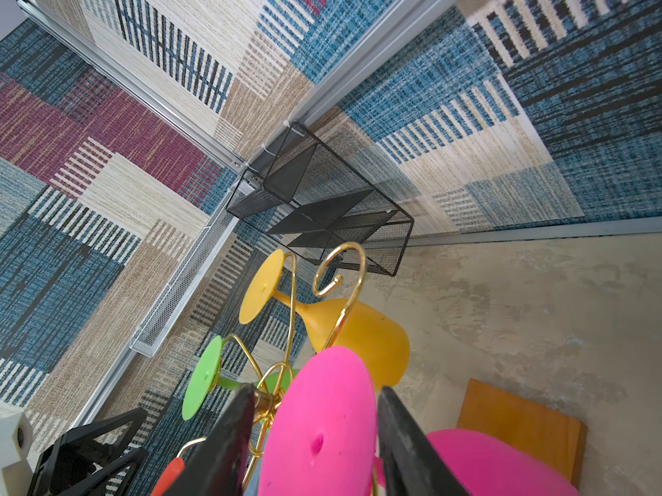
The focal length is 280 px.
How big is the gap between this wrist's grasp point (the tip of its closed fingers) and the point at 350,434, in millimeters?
26

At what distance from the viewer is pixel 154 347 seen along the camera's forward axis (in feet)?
2.045

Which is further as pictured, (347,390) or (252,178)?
(252,178)

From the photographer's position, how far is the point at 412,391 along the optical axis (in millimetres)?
485

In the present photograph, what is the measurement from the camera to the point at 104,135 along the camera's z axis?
64.1 cm

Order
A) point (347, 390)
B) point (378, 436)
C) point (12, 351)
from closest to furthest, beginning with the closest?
point (378, 436) → point (347, 390) → point (12, 351)

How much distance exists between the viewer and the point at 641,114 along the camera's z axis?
304 mm

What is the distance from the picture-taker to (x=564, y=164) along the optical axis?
38.4 centimetres

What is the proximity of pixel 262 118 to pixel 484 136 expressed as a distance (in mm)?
413

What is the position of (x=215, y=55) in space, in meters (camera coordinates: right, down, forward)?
(-0.201, -0.314, 0.470)

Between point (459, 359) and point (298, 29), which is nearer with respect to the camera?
point (298, 29)

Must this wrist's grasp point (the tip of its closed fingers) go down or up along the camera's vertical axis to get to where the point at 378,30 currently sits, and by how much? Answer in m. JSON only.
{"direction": "up", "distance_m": 0.242}

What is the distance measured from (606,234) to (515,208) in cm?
11.5

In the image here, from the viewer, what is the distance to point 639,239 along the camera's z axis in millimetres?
366

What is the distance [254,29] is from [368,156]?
0.270 metres

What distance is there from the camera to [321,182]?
2.319 feet

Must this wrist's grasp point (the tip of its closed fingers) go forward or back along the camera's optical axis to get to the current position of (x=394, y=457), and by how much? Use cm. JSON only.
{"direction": "back", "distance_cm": 1.7}

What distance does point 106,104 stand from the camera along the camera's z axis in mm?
646

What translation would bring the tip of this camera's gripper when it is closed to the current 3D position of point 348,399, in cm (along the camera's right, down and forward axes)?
(1.4, 1.0, 2.3)

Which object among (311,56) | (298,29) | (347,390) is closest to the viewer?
(347,390)

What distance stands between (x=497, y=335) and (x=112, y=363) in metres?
0.806

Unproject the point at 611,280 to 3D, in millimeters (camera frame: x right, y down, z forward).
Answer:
(345, 37, 365)

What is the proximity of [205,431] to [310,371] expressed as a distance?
79.9 cm

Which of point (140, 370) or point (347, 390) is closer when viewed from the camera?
point (347, 390)

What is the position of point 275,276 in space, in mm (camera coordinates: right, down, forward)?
(-51, 24, 252)

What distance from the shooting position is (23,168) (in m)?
0.562

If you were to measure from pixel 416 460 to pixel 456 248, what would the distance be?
55.9cm
